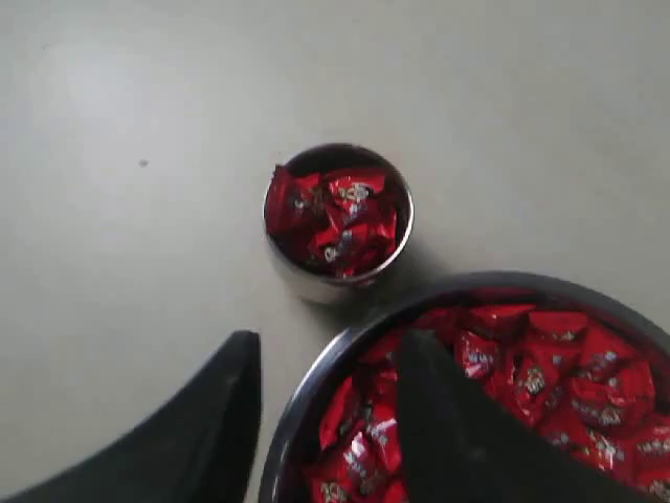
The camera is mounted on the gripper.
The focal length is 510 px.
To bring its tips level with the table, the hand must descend 168 mm.
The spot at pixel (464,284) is 36 mm above the table.
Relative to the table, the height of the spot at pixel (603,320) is 30 mm.
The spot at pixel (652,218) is 0 mm above the table.
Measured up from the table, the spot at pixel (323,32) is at 0 mm.
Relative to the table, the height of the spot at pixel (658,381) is 16 mm.
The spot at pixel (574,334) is 29 mm above the table.
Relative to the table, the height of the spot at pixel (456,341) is 17 mm.
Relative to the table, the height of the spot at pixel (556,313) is 31 mm.
